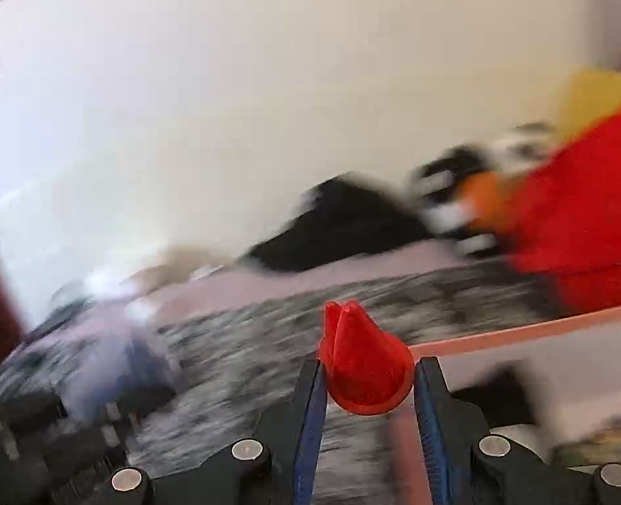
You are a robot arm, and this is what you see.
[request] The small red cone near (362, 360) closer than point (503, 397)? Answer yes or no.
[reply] yes
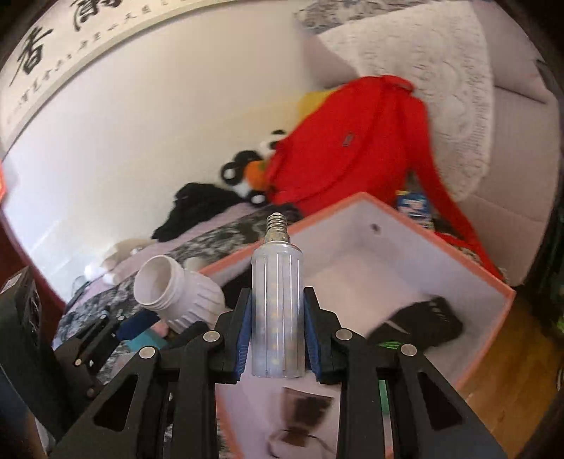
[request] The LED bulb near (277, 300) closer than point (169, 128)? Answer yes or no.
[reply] yes
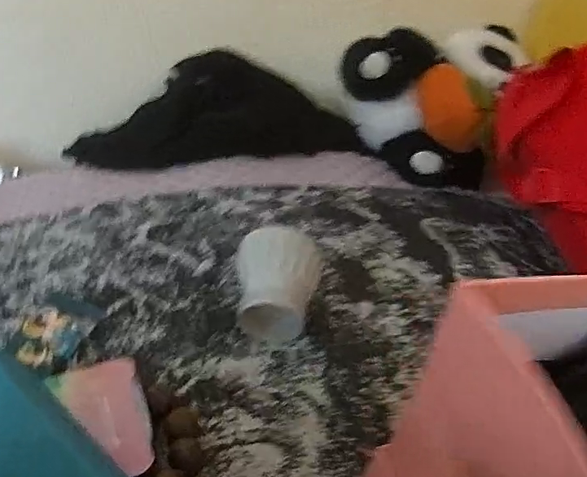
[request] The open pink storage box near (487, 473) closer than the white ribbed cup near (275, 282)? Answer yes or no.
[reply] yes
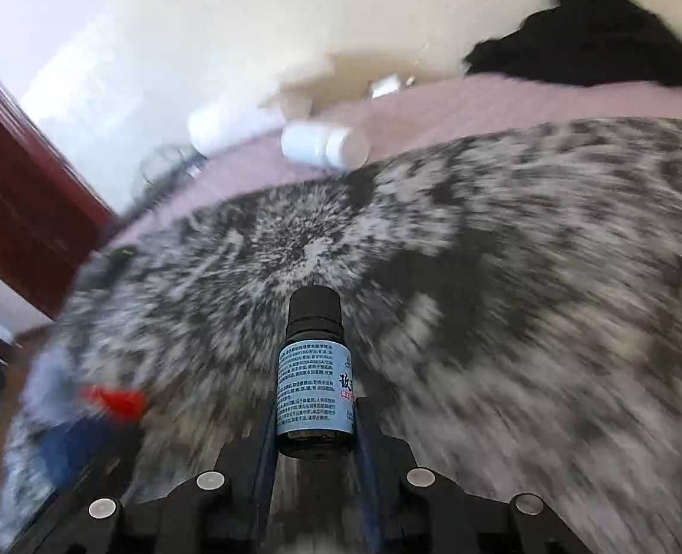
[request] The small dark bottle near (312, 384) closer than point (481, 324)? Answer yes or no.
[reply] yes
